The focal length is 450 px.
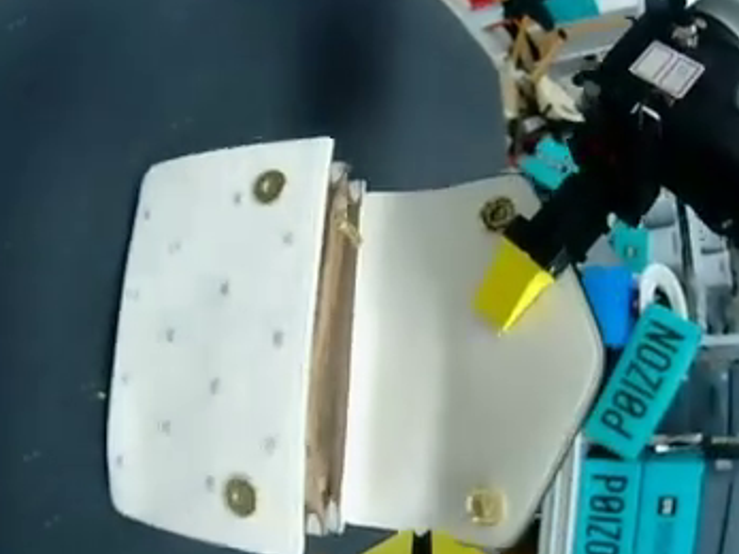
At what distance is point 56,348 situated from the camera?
21.5 cm

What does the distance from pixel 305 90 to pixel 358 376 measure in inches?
11.12

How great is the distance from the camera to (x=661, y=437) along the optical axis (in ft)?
3.479

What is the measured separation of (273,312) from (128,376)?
0.098 metres

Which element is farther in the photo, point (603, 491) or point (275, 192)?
point (603, 491)

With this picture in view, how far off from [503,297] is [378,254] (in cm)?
7.7

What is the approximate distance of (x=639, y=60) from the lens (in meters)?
0.164

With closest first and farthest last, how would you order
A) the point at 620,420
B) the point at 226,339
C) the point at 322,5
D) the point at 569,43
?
the point at 226,339, the point at 322,5, the point at 620,420, the point at 569,43

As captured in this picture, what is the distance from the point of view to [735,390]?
944 mm

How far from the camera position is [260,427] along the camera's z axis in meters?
0.190

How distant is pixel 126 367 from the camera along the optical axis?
0.223m

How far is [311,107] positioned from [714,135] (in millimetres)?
334

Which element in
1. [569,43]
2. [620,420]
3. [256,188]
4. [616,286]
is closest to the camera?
[256,188]

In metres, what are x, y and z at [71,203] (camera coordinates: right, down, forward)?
(-0.183, -0.054, 0.233)

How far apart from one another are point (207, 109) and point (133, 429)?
231mm

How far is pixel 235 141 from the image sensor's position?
1.090 ft

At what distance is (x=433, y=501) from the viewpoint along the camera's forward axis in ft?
0.674

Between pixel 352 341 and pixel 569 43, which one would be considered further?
pixel 569 43

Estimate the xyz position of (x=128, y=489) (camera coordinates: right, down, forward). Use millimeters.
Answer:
(-138, 109, 206)

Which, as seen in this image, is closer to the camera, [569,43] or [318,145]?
[318,145]

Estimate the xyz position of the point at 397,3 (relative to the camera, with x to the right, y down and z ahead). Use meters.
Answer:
(0.025, -0.375, 0.533)

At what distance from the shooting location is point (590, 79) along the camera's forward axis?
177mm

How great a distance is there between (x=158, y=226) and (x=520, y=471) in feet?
0.773
